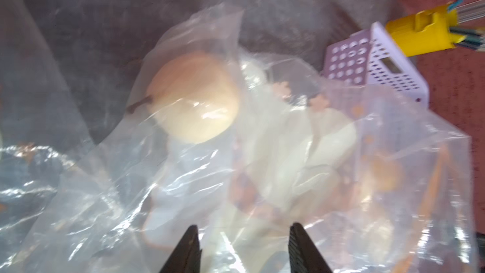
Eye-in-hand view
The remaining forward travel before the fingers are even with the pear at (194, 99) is 0.088 metres.
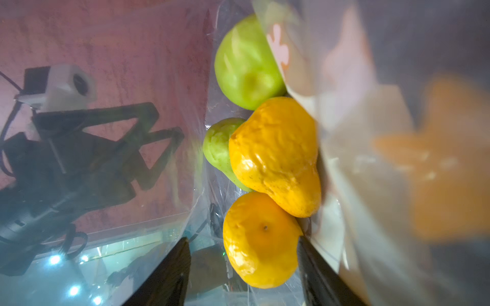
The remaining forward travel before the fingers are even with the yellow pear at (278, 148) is 0.031 metres.
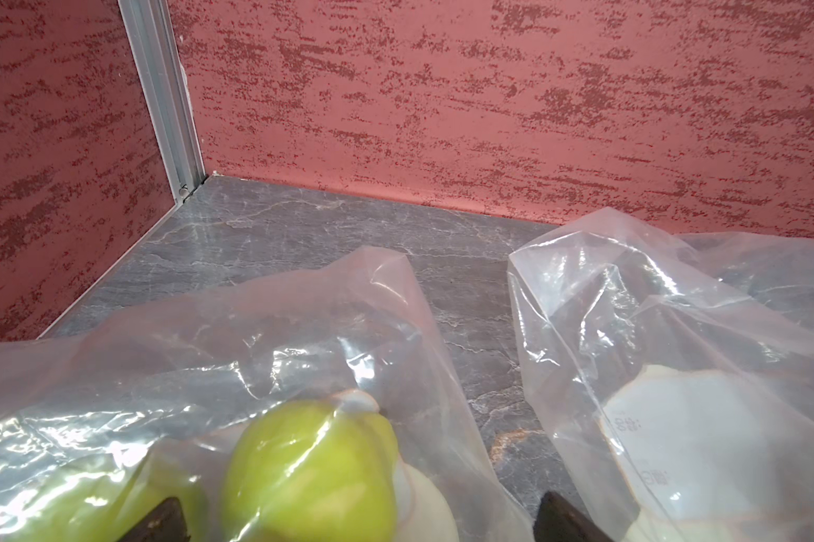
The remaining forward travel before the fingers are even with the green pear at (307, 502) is 0.023 metres.
